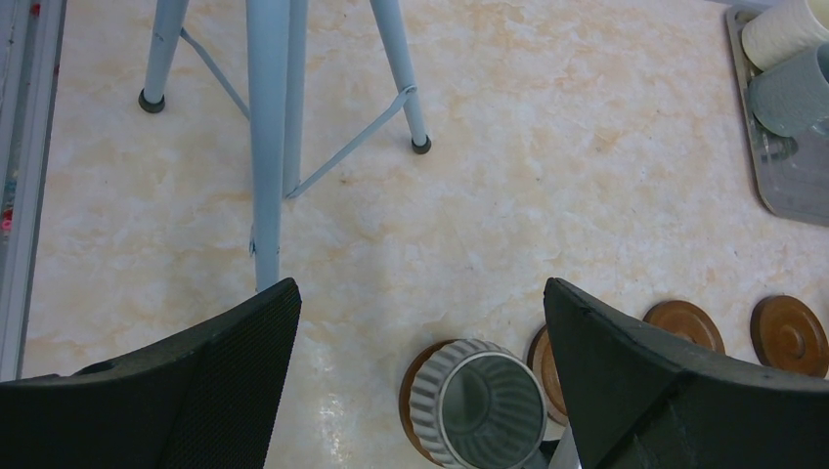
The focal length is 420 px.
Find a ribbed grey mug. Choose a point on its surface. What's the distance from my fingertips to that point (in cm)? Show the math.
Where the fingertips would meet: at (421, 289), depth ≈ 14.9 cm
Ribbed grey mug: at (790, 90), depth ≈ 56.3 cm
Forward = object depth - fingertip depth = 56.3 - 14.9 = 41.4 cm
Right of the fingertips ≈ 49.7 cm
Down from the fingertips ≈ -21.4 cm
Straight-line distance = √(forward² + right² + down²) = √(41.4² + 49.7² + (-21.4)²) = 68.1 cm
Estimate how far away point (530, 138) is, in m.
0.483
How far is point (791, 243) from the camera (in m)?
0.561
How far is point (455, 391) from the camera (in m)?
0.372
